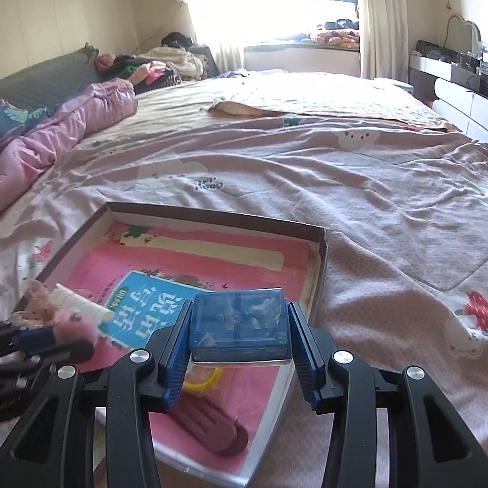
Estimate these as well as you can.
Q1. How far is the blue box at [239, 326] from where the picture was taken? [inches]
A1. The camera is 3.9 in from the blue box at [239, 326].

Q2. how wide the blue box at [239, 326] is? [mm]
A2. It's about 41 mm across.

